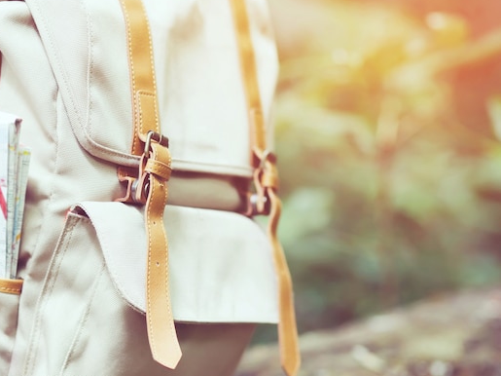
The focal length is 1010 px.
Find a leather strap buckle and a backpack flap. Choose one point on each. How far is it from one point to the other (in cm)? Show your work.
Leather strap buckle: pixel (151, 166), depth ~ 71.5 cm
Backpack flap: pixel (196, 262), depth ~ 76.3 cm
Difference across the image ~ 7.9 cm
Depth difference = 76.3 - 71.5 = 4.8 cm
Straight-line distance = sqrt(difference across the image**2 + depth difference**2) = sqrt(7.9**2 + 4.8**2) = 9.2 cm
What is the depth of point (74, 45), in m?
0.715
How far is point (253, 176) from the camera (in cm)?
83.6
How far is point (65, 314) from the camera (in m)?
0.713
